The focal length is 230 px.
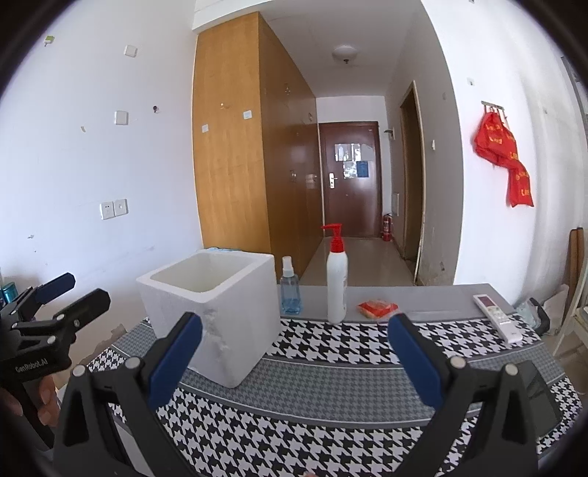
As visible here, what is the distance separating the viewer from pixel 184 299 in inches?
9.76

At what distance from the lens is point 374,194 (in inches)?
141.52

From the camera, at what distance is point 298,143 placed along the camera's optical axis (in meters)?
2.237

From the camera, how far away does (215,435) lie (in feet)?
0.660

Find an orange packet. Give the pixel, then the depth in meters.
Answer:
[379,307], 0.437 meters

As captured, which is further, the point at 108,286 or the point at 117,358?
the point at 108,286

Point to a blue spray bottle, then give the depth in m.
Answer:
(290, 290), 0.478 m

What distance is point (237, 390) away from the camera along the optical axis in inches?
11.12

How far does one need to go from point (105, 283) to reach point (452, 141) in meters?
2.196

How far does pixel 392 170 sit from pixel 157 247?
3.411 meters

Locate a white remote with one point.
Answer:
[498,317]

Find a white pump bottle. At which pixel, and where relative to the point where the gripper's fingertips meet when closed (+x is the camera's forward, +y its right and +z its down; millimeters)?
[336, 279], offset (281, 78, 18)

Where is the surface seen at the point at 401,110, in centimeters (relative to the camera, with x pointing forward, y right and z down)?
(213.8, 130.6, -171.0)

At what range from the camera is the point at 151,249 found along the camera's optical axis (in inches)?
46.90

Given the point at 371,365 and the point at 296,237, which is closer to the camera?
the point at 371,365

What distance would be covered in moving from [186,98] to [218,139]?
481mm

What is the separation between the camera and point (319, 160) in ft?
11.633

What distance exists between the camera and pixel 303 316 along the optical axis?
18.72 inches

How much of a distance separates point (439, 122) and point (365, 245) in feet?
7.773

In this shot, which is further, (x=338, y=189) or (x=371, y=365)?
(x=338, y=189)

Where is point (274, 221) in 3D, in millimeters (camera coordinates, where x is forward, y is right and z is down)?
(1639, -143, -208)
